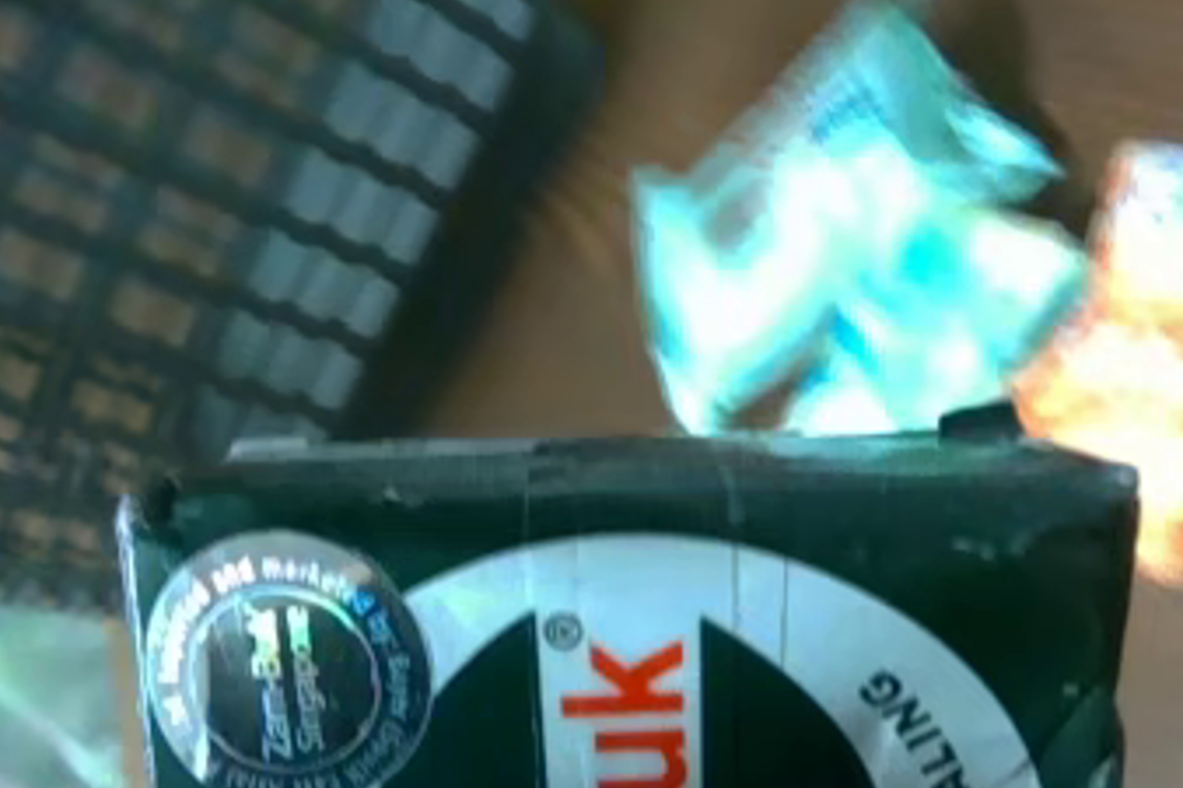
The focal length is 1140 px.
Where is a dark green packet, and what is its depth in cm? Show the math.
Pixel: (631, 723)
Opposite edges: (155, 786), (1118, 786)
Size in the image = 1118 - 155 = 963 px
True size: about 6.2 cm
Depth = focal length * true size / size in the image = 1140 * 6.2 / 963 = 7.3 cm
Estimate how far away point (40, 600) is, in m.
0.482
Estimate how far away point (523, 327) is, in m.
0.482
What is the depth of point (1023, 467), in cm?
7.2
